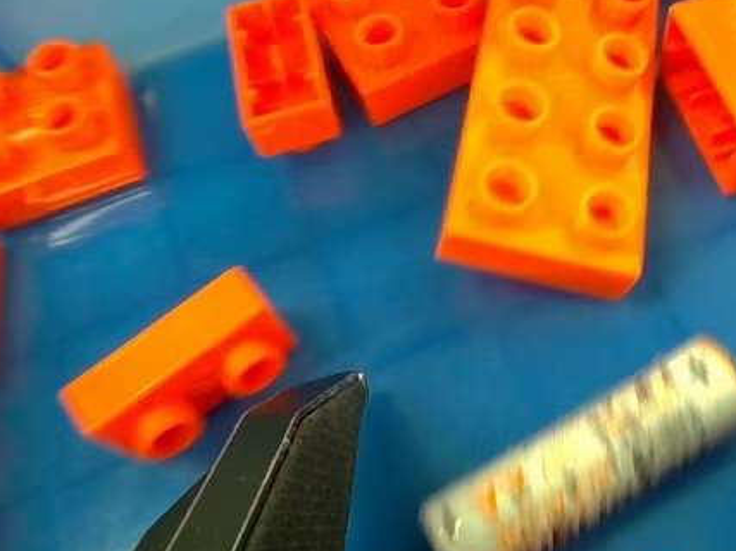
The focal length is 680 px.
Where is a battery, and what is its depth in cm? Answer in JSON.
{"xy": [590, 464], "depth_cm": 9.4}
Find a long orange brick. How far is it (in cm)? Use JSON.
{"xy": [552, 116], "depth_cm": 11.4}
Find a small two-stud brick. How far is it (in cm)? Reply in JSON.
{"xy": [176, 388], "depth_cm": 10.3}
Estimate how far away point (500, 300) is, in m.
0.117
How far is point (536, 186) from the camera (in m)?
0.108
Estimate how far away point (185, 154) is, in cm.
13.7
